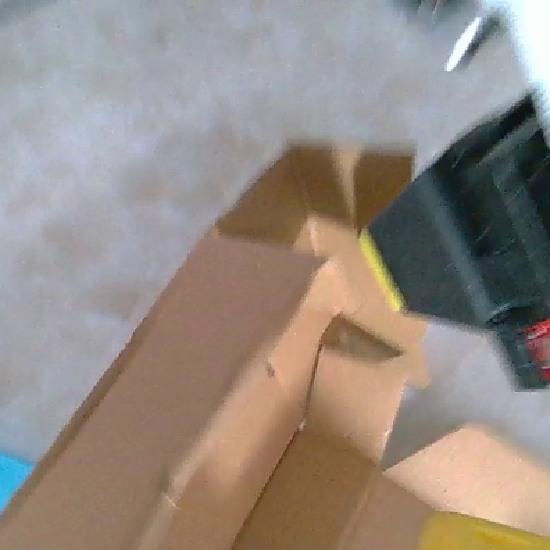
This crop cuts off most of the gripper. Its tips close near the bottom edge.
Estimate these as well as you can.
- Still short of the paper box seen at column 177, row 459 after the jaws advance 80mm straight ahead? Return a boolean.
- false
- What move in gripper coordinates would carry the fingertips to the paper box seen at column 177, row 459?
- left by 6mm, down by 29mm, forward by 58mm
